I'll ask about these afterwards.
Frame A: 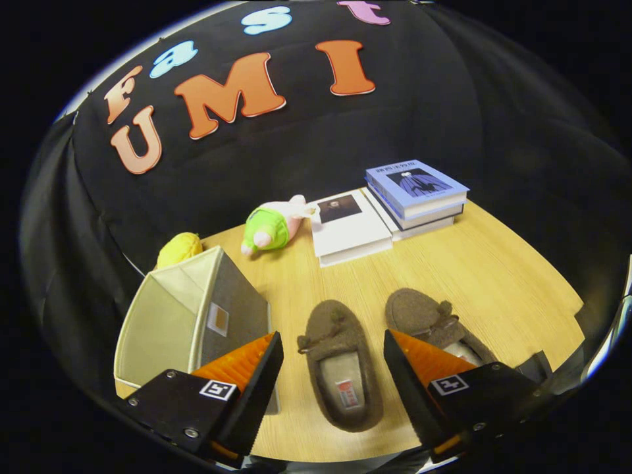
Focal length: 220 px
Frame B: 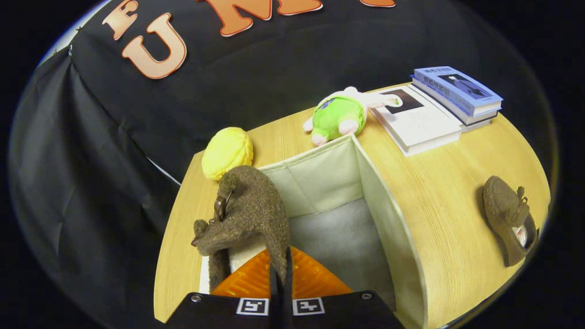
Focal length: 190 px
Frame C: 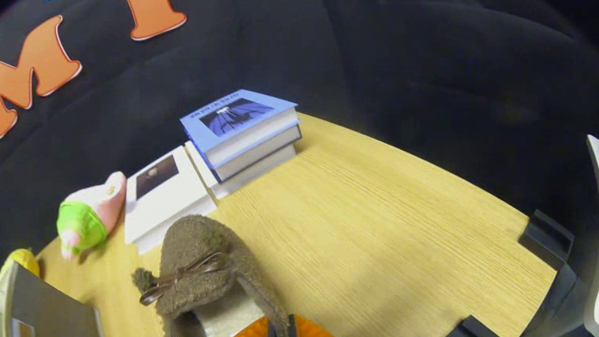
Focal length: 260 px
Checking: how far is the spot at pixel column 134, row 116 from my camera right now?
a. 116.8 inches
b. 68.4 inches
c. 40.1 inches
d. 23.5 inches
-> d
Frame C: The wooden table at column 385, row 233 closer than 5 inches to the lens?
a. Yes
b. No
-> b
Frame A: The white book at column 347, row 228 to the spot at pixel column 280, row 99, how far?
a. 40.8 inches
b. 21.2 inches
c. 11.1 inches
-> b
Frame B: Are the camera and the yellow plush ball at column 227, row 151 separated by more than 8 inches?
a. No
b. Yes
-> b
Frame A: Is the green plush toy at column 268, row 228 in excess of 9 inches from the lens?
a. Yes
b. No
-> a
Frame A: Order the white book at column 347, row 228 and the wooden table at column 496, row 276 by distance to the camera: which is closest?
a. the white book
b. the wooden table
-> b
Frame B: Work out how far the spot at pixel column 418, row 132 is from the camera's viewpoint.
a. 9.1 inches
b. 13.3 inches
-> b
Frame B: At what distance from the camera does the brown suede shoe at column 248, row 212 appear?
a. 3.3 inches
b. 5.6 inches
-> b
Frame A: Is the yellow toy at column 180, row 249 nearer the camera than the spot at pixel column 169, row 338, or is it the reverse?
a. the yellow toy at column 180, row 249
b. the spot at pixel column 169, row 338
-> b
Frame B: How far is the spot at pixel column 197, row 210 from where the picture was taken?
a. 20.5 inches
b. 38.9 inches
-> a
